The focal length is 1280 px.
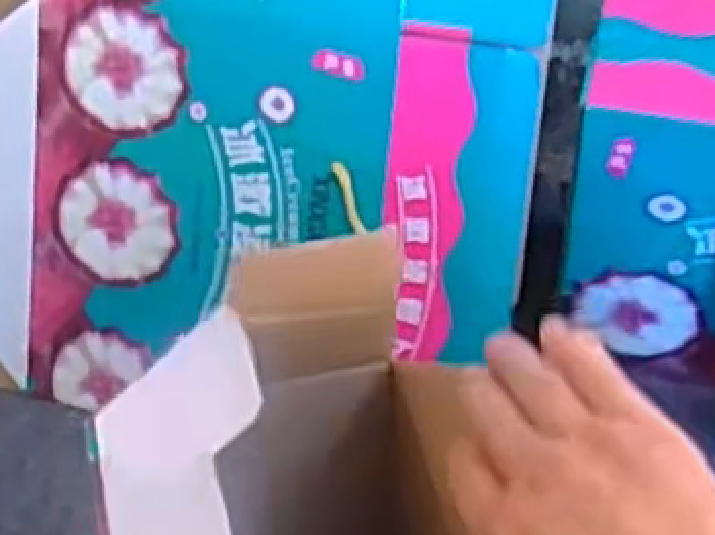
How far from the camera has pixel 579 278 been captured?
986 millimetres

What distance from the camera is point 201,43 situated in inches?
34.90

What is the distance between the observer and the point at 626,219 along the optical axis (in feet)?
3.046

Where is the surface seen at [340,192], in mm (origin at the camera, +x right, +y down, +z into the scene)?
(-12, -52, 897)

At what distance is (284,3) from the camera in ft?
2.817

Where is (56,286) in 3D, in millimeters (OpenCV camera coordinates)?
(-235, 16, 987)

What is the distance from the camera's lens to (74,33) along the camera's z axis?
0.904 m

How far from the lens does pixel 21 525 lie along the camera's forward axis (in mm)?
938

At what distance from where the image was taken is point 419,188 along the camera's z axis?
884mm

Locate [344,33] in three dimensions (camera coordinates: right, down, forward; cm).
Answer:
(-0.9, -15.8, 85.6)

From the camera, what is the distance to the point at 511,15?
83.2 centimetres

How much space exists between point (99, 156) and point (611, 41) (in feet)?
1.239

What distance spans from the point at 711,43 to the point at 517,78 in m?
0.142

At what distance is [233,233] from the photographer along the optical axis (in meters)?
0.937

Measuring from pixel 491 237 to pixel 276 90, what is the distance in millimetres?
178
